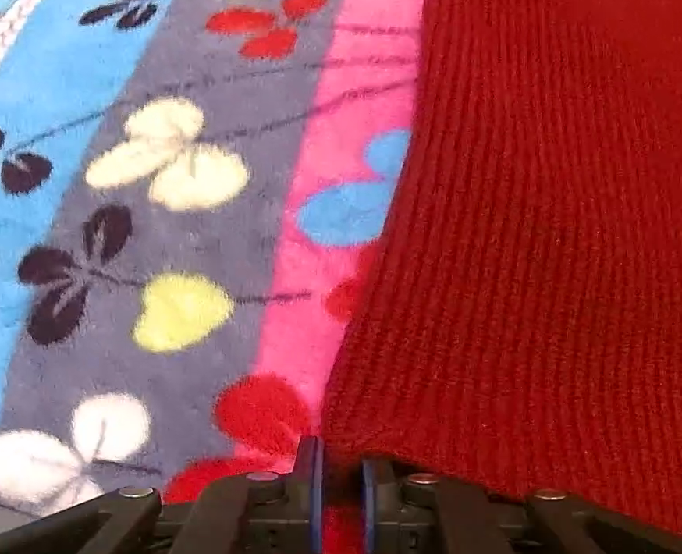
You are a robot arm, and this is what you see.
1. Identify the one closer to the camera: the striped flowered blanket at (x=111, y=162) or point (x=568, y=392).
Point (x=568, y=392) is in front.
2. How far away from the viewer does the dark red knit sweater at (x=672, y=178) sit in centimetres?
Estimated at 20.9 centimetres.
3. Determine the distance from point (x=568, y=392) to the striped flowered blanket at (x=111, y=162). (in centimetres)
Just about 20.5 centimetres.
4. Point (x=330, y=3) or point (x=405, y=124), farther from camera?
Point (x=330, y=3).
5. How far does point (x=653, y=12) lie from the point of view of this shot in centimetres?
Estimated at 26.4 centimetres.
